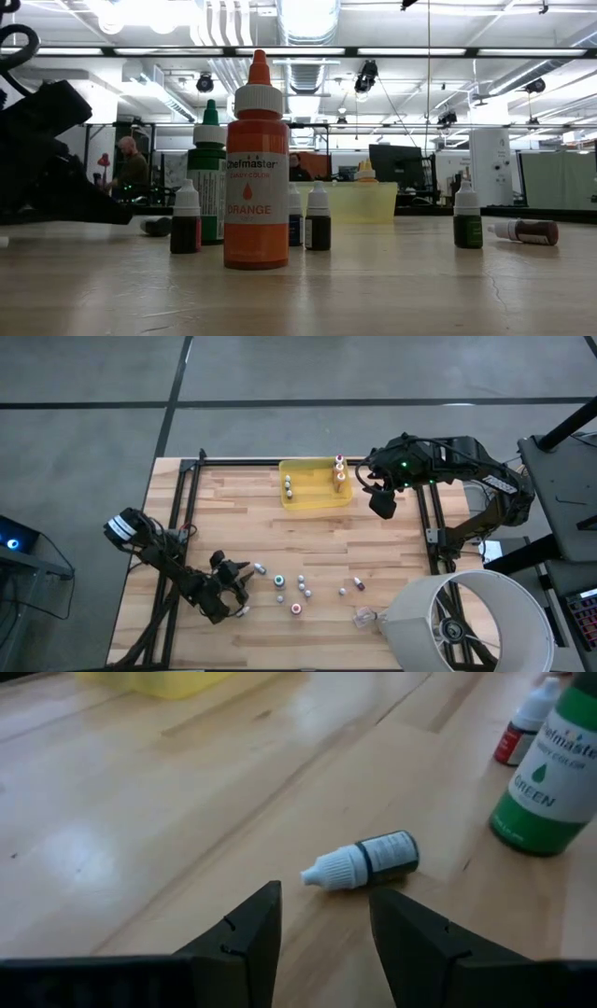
side-to-side offset of the green bottle at <551, 776> from fingertips
A rough figure will do.
Answer: 9 cm to the right.
